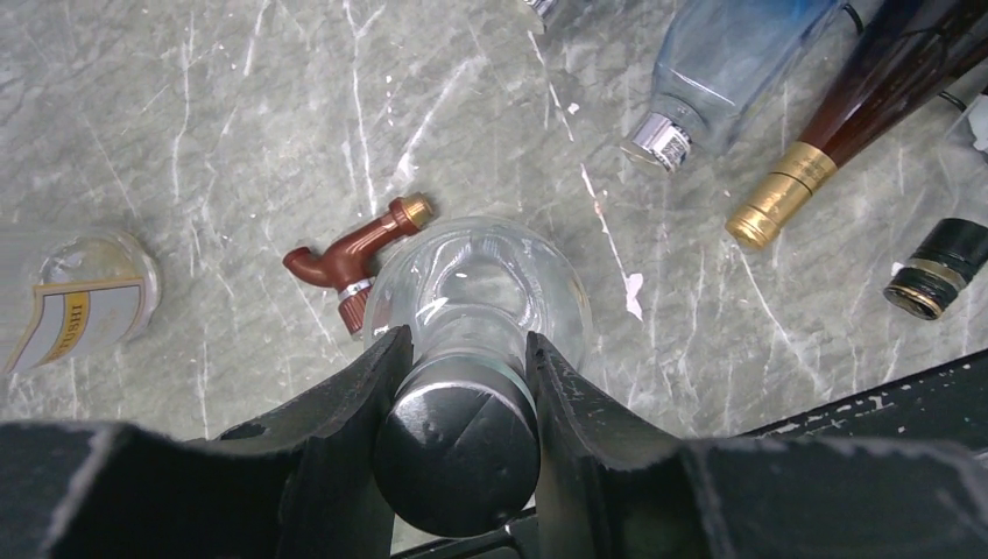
[request] Could you tell me the width of the gold cap at pixel <804, 169>? Answer in metres.
[reply] I'd estimate 0.025 meters.
[request] Quick one: depth of the amber bottle at pixel <921, 47>? Answer in metres.
[reply] It's roughly 0.272 meters from the lens.
[request] Which of these two is further from the camera: the brown tap at pixel <334, 270>, the gold cap at pixel <804, 169>?
[reply] The brown tap, by depth.
